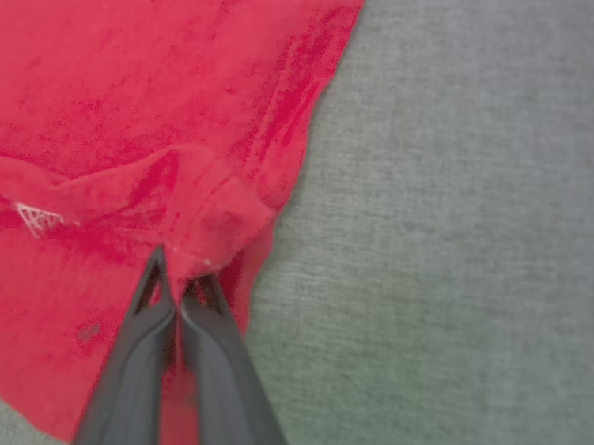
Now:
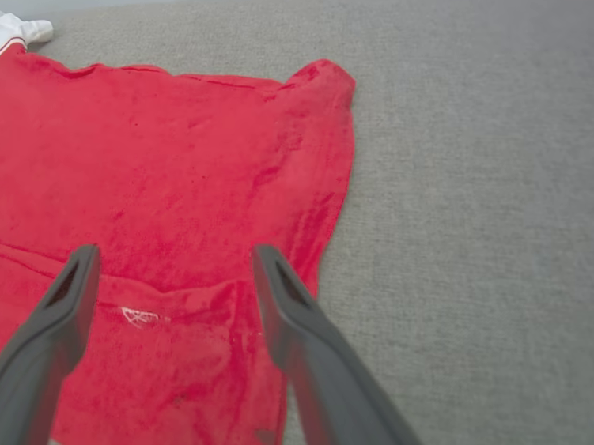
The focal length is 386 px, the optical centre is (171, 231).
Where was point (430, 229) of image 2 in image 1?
[485, 59]
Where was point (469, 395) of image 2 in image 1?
[518, 301]
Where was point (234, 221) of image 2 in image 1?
[192, 61]
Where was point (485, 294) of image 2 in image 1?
[559, 154]
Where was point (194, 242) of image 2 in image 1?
[133, 94]
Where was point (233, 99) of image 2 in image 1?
out of view
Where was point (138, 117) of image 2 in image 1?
out of view
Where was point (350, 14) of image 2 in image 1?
out of view
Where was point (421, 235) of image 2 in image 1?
[470, 69]
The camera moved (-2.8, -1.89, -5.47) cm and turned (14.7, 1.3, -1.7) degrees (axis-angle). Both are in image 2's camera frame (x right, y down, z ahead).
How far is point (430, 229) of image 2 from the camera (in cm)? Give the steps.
Same point in image 1: (485, 59)
Lens distortion: too large to triangulate
Depth by eye ≈ 18.7 cm
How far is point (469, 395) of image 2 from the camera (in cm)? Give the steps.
Same point in image 1: (518, 301)
Lens distortion: too large to triangulate
Depth by eye ≈ 15.0 cm
